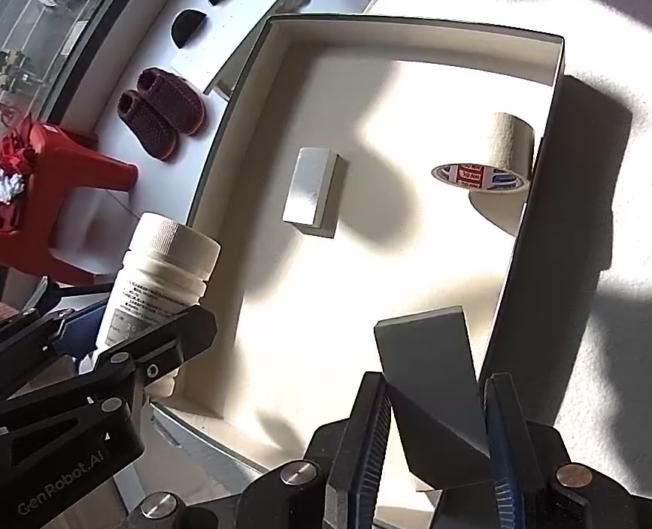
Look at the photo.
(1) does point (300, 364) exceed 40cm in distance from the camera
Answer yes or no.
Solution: no
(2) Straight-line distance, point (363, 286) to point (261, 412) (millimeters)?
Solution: 111mm
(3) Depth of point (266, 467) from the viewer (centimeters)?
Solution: 26.4cm
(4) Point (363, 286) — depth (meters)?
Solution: 0.274m
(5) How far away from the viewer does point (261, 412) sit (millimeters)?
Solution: 298mm
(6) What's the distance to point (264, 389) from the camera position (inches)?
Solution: 11.8in
